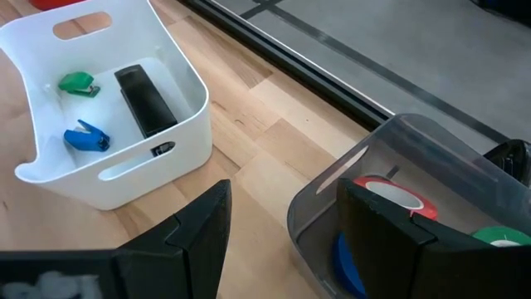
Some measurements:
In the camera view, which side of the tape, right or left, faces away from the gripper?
Right.

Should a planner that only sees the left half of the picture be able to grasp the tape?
No.

